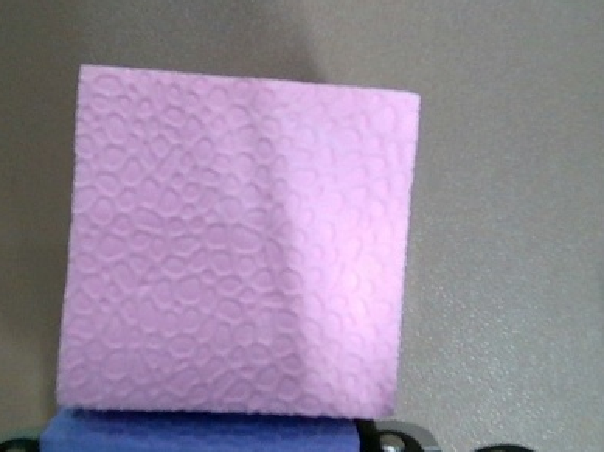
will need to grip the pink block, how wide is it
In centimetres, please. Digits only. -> 5.7
